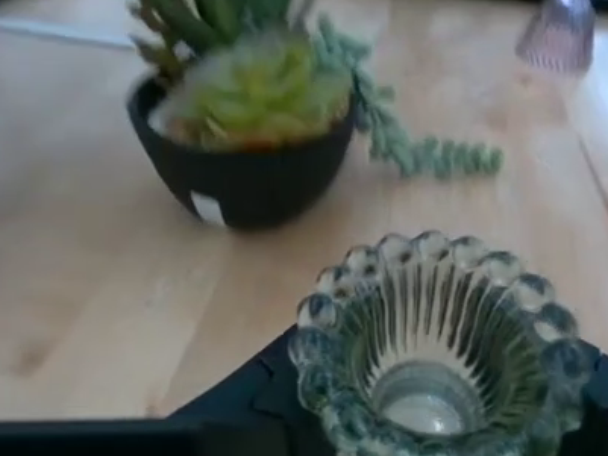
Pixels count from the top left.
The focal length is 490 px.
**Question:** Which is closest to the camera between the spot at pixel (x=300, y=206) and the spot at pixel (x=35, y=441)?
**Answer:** the spot at pixel (x=35, y=441)

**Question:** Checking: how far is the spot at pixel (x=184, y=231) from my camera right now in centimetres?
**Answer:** 23.9 centimetres

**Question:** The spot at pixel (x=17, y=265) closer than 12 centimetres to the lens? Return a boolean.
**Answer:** false

